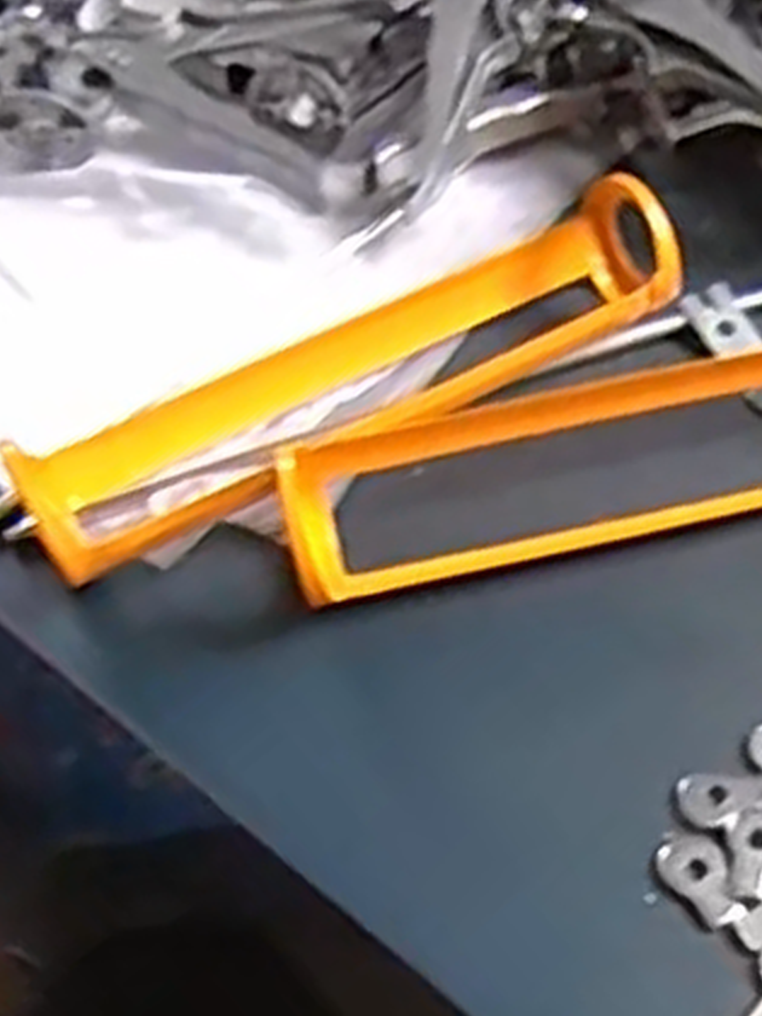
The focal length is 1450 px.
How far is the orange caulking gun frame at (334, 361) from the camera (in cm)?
52.9
